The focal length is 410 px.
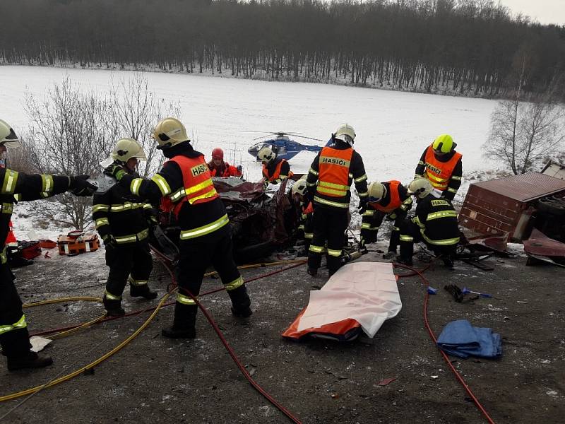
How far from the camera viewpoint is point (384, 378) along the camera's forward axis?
3.23 m

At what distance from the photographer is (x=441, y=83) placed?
205 feet

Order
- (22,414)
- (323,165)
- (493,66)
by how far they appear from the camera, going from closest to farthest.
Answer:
(22,414) → (323,165) → (493,66)

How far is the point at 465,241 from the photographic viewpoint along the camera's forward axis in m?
6.25

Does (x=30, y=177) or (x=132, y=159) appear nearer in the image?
(x=30, y=177)

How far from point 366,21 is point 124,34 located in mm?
40553

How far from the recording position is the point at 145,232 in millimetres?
4359

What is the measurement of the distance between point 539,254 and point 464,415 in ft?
13.1

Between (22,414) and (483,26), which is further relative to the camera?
(483,26)

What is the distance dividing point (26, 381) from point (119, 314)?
1139mm

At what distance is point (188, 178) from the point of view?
3.59m

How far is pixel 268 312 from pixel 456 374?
194cm

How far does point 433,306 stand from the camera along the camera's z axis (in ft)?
14.8

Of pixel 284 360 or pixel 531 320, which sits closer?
pixel 284 360

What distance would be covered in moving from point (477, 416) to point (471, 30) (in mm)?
74299

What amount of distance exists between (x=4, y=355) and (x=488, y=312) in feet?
15.1

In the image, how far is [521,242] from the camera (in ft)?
25.7

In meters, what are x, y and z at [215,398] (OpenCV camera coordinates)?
(-0.49, 1.36, 2.98)

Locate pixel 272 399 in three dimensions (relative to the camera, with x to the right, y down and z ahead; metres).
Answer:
(-0.07, 1.35, 2.94)

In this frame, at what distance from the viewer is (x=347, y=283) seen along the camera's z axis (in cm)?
432

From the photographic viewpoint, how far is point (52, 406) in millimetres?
2875

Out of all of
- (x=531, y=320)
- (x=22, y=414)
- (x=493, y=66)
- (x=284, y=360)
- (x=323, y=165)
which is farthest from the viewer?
(x=493, y=66)

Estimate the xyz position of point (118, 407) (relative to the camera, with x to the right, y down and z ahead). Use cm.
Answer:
(-116, 138, 288)
